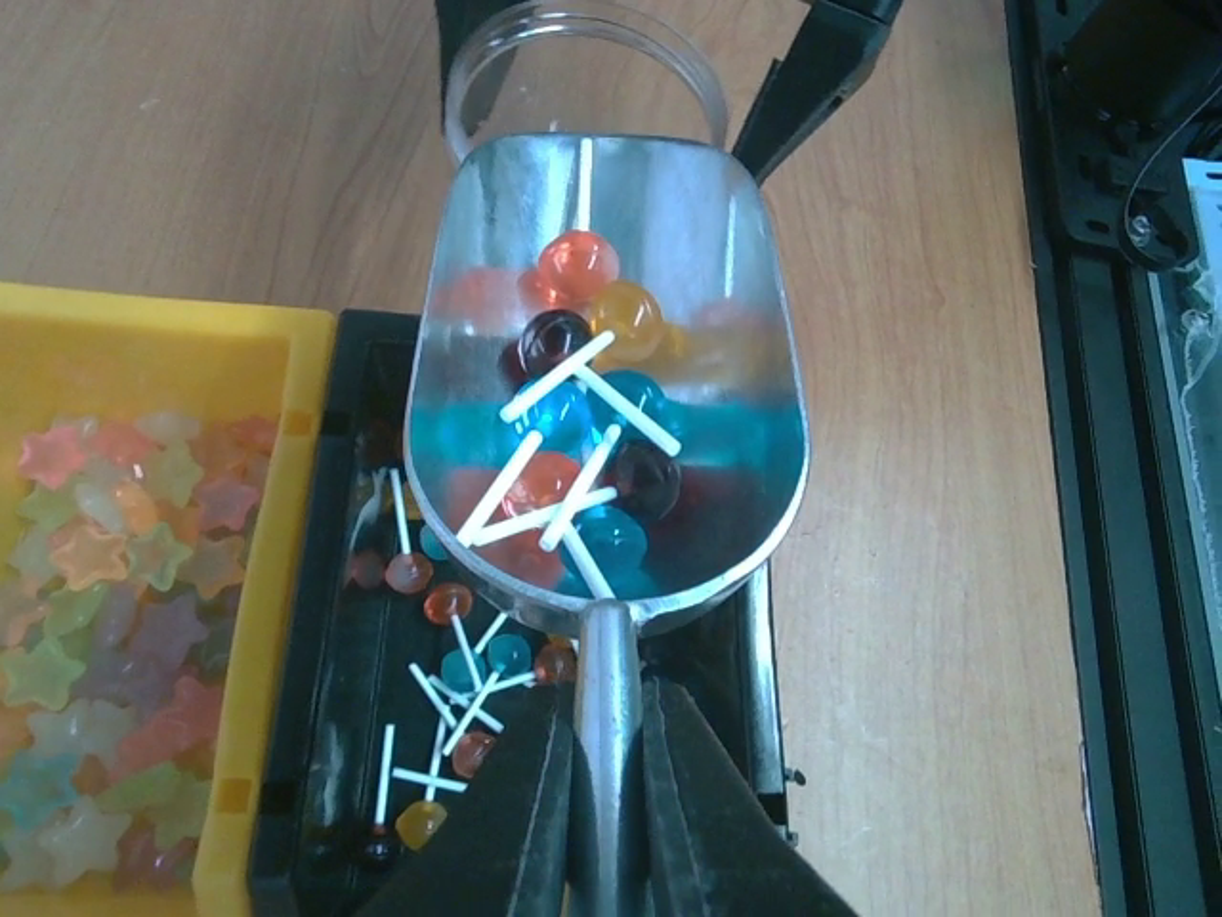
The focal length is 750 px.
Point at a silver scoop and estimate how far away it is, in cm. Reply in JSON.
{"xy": [680, 211], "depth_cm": 14.5}
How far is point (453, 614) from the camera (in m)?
0.244
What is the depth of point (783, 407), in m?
0.117
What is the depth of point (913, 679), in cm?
26.9
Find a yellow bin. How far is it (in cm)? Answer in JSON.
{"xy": [104, 354], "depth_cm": 21.0}
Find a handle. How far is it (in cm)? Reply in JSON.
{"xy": [608, 793], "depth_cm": 7.4}
